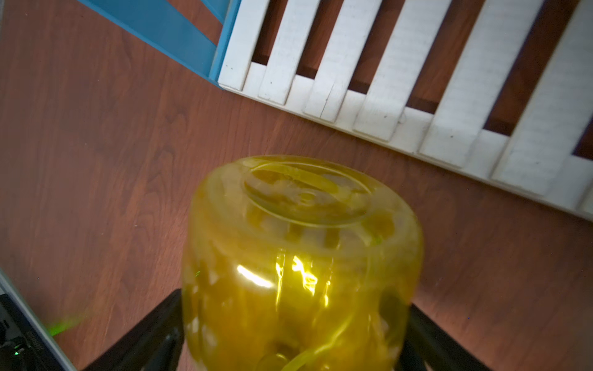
Estimate the distance between the camera and pixel (306, 84). Use centimetres. Tell me briefly.
Close to 12.5 cm.

Is the distance from the camera to pixel (72, 64) greater than the distance to pixel (502, 205)?
yes

For the log: distance between pixel (306, 84) and pixel (374, 177)? Use centimetres. Tell me briefly.
6.7 cm or so.

Estimate the real-world distance between pixel (53, 313) and pixel (44, 132). Use centimetres. Answer in a sentence.
That's roughly 21.0 cm.

What's the depth to pixel (44, 132)? Use centimetres. Answer in a sentence.
The camera is 25.9 cm from pixel (44, 132).

Depth reading at pixel (53, 313)? Use centimetres. Tell me briefly.
25.6 cm from the camera.

